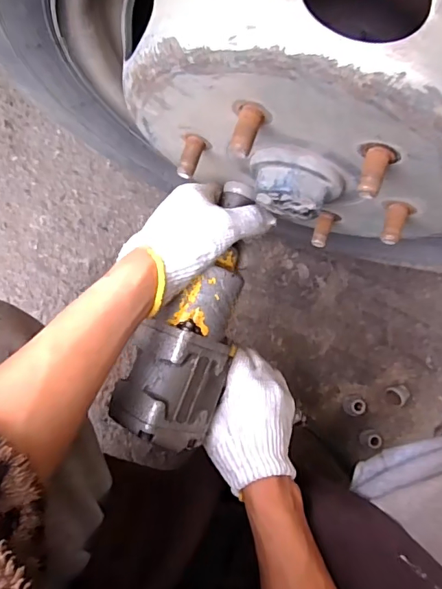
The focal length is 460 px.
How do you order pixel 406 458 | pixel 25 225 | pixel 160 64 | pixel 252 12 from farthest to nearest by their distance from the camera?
pixel 25 225 → pixel 406 458 → pixel 160 64 → pixel 252 12

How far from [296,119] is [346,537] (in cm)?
34.5

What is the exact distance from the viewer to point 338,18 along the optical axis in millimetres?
291

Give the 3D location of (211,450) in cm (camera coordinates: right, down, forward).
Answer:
(-0.9, 14.2, 42.0)

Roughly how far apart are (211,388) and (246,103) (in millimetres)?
237

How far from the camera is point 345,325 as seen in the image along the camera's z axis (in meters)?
0.719

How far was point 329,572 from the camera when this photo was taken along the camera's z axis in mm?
394

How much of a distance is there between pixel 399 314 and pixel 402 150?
0.523 meters

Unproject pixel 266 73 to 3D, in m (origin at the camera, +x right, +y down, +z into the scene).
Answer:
(0.023, -0.112, 0.235)

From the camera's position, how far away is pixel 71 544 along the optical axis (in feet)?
1.114

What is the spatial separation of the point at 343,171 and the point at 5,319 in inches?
10.67

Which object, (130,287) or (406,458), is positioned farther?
(406,458)

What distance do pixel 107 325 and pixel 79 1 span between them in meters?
0.209

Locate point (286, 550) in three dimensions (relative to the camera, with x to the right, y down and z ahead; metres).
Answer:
(0.053, 0.207, 0.373)

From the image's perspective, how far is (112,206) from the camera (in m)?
0.670

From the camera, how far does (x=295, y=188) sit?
0.320m

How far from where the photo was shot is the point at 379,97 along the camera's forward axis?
0.225 metres

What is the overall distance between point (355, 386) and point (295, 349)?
119 millimetres

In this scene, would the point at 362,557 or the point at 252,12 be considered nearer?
the point at 252,12

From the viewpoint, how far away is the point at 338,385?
715 millimetres

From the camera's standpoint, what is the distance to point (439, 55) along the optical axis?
0.212 metres

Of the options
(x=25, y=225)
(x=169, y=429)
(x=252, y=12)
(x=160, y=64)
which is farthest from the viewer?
(x=25, y=225)
